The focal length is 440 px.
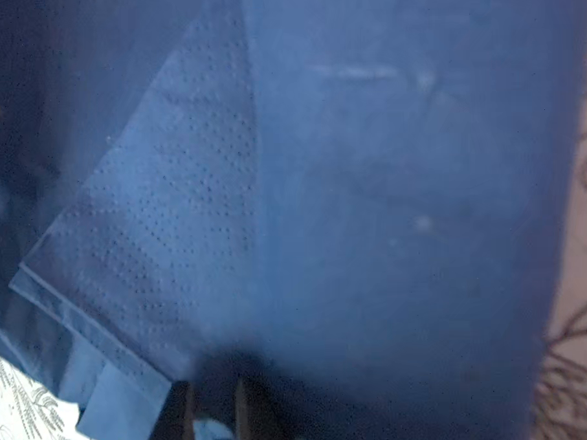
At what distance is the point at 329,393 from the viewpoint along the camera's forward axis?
0.277 feet

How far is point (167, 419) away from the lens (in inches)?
3.24

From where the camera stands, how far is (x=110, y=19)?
0.09 metres

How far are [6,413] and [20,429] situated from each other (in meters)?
0.02

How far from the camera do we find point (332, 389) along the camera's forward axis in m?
0.08

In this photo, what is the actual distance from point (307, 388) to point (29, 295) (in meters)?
0.07

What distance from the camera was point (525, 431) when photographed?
0.246ft

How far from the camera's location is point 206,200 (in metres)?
0.09

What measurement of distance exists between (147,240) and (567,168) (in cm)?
7.8

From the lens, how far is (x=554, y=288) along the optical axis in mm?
70

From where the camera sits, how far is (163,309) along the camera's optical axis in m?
0.10

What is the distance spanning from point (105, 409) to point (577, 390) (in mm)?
112

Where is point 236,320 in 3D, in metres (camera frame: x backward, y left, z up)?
(-0.095, 0.013, -0.020)

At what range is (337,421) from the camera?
0.278 feet

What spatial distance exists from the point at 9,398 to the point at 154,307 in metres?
0.15

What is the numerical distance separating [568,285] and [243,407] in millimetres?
57

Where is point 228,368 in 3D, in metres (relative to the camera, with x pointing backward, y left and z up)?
(-0.099, 0.015, -0.030)

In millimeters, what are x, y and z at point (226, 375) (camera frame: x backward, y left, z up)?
(-99, 16, -32)
